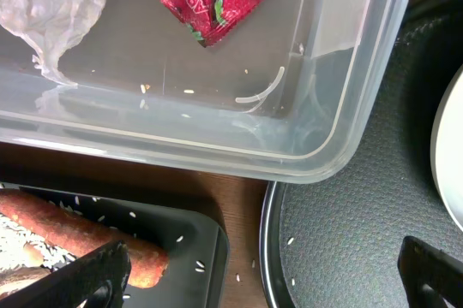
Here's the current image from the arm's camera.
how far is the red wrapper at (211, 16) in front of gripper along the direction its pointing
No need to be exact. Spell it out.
one hundred fourteen millimetres
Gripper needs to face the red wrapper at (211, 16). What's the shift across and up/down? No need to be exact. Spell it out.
left by thirty-two millimetres / up by seventy-three millimetres
